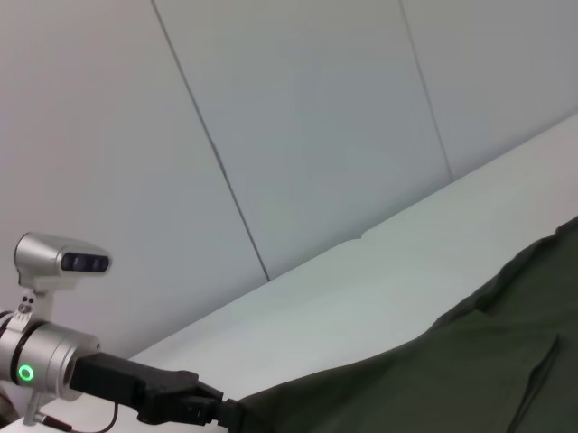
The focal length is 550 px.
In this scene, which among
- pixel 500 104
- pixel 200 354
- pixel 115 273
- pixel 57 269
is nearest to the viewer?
pixel 57 269

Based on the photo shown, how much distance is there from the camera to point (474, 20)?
0.967 metres

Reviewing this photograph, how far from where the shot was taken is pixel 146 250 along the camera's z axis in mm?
816

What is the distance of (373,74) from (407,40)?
0.086 m

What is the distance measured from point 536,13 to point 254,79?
0.552 meters

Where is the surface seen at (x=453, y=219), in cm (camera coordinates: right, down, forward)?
(23.6, 0.1, 81.1)

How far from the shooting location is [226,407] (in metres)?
0.455

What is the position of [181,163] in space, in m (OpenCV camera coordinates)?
(-0.167, -0.082, 0.816)

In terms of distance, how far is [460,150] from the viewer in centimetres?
100.7

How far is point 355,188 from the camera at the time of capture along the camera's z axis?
93.4 cm

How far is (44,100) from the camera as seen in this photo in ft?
2.413

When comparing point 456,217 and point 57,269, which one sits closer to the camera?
point 57,269

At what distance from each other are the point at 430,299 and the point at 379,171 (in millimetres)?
383

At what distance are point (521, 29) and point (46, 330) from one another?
0.928 m

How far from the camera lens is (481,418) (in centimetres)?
39.7

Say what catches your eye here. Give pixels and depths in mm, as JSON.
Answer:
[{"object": "pale grey panelled wall", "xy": [298, 118], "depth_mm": 876}]

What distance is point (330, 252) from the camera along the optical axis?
890 mm

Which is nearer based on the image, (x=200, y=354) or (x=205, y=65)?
(x=200, y=354)
